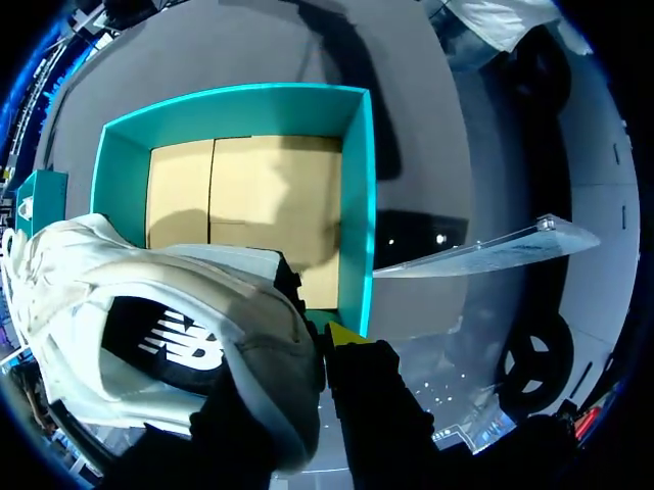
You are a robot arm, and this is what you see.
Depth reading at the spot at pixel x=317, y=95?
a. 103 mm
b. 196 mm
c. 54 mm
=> b. 196 mm
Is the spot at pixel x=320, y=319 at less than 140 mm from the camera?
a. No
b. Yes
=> a. No
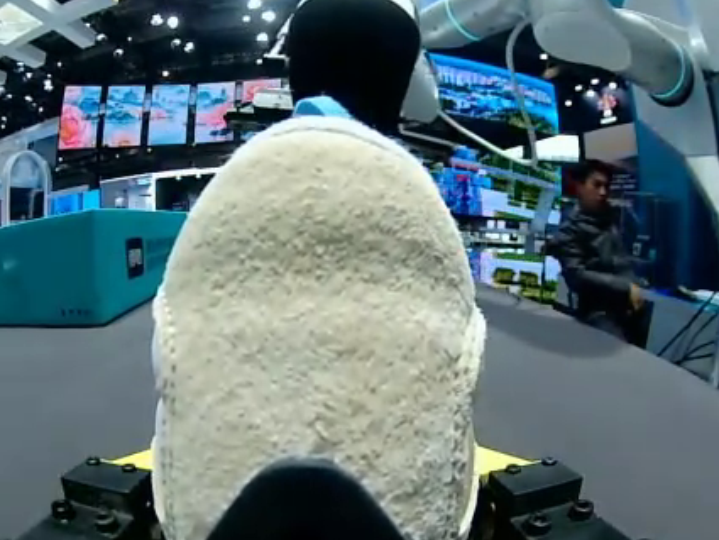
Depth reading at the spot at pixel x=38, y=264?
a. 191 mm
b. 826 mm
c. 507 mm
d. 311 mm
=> d. 311 mm
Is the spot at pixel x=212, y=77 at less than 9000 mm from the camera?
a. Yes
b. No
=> a. Yes
